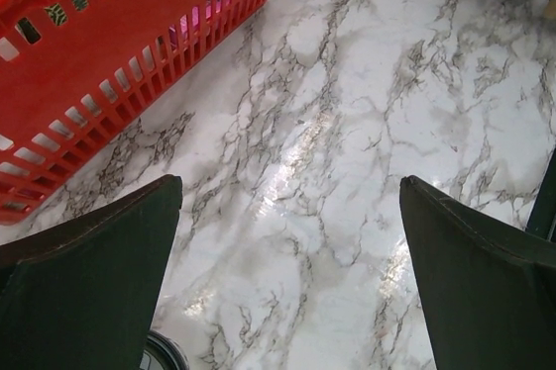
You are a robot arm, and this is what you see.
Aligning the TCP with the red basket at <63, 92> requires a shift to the left.
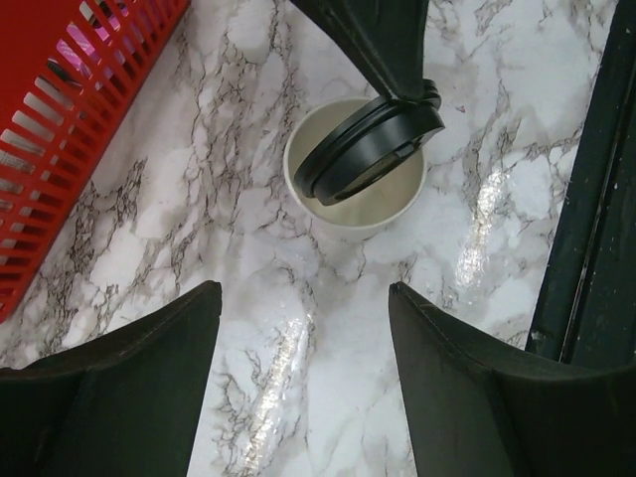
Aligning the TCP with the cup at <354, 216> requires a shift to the right.
